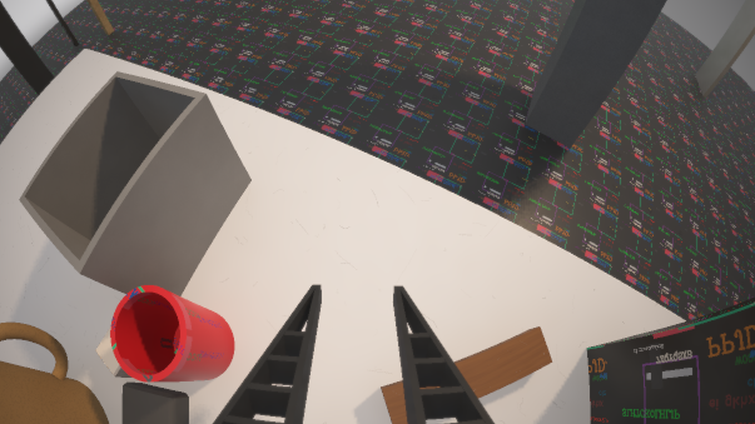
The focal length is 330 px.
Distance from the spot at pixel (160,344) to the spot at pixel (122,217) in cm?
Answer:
8.3 cm
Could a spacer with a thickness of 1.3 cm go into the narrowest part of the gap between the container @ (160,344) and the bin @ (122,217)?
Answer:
No
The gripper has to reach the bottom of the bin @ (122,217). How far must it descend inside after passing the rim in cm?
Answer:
8.2 cm
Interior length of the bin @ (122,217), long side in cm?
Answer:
9.8 cm
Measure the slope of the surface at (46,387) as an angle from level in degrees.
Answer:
86°
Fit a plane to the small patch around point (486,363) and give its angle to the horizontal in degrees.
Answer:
0°
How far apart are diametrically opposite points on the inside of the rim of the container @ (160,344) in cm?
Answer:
3.9 cm
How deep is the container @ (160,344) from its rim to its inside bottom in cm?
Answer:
5.7 cm
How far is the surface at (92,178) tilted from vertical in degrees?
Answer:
0°
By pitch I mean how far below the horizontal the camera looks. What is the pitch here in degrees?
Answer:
64°
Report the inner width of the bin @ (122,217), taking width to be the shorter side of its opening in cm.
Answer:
8.5 cm
